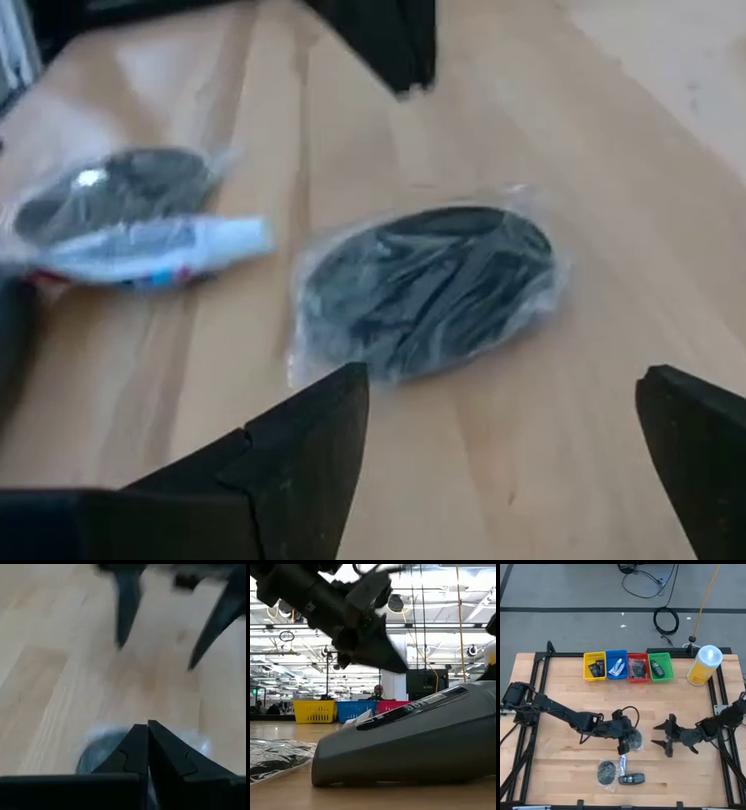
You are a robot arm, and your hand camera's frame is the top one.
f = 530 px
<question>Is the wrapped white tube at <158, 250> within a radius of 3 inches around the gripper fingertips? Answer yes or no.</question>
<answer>no</answer>
